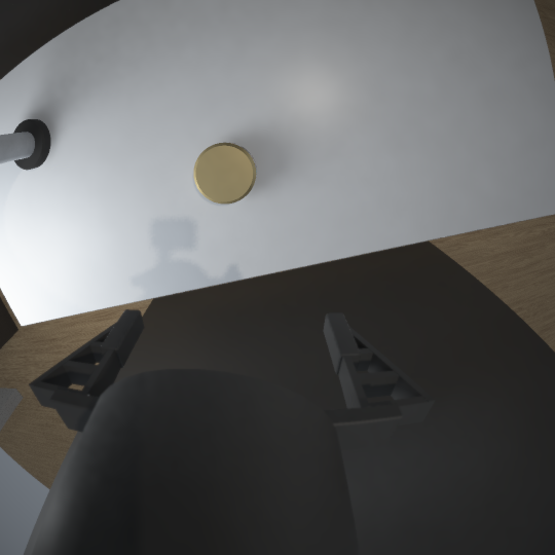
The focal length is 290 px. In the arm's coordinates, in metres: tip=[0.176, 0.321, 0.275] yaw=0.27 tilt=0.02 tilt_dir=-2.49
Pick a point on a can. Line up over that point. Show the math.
Can: pixel (225, 173)
Where the gripper would land: (254, 194)
Error right in the image: about -0.037 m
Error up in the image: about 0.035 m
Image right, in the arm's axes = (cos(yaw), sin(yaw)) = (cos(0.27), sin(0.27)) = (0.964, 0.267)
Image up, in the arm's axes = (-sin(yaw), cos(yaw)) = (-0.267, 0.964)
Move = error right * image right + error up * image up = -0.037 * (0.964, 0.267) + 0.035 * (-0.267, 0.964) = (-0.045, 0.024) m
Goal = tip + move = (0.176, 0.321) + (-0.045, 0.024) = (0.131, 0.345) m
Distance to move = sqrt((-0.045)^2 + 0.024^2) = 0.051 m
Lined up before the move (within 0.02 m)? 0.051 >= 0.02, so no
